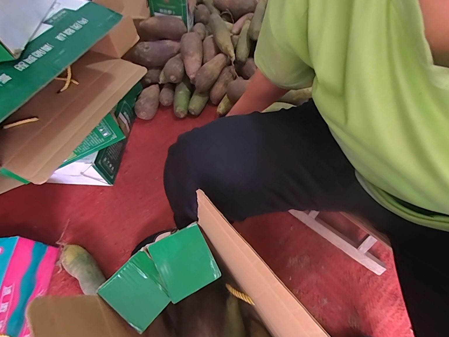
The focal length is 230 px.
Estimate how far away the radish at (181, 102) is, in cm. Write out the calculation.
Opposite edges: (184, 82), (178, 118)
True size ~ 12.9 cm
Size in pixels = sqrt((184 - 178)**2 + (118 - 82)**2) = 36 px
Depth = focal length * true size / size in pixels = 230 * 12.9 / 36 = 82.4 cm
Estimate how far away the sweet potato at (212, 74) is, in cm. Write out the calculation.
Opposite edges: (222, 53), (196, 91)
True size ~ 16.0 cm
Size in pixels = sqrt((222 - 196)**2 + (91 - 53)**2) = 46 px
Depth = focal length * true size / size in pixels = 230 * 16.0 / 46 = 80.0 cm
